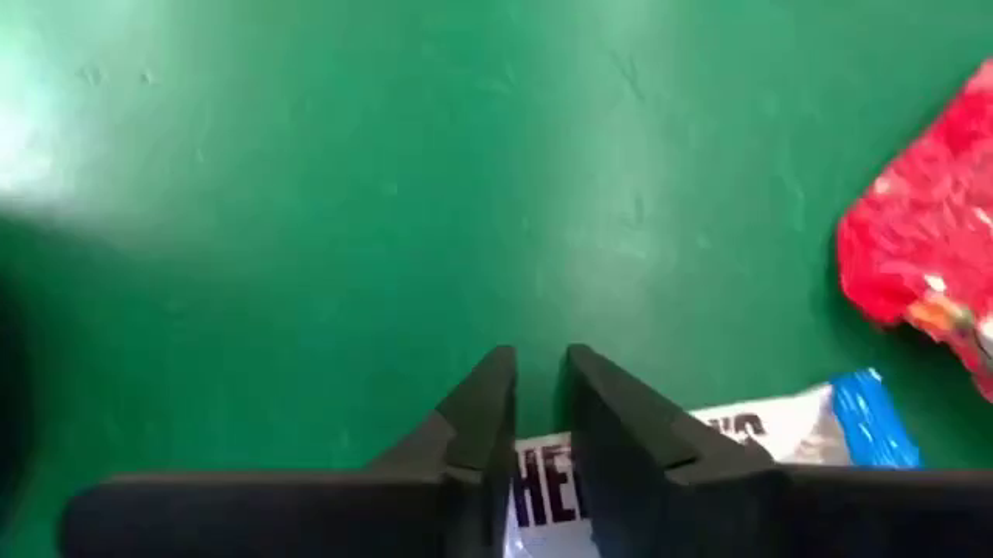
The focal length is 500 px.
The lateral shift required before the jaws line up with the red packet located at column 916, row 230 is 8 cm to the right.
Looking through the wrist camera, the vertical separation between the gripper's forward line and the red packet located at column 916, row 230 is 3 cm up.
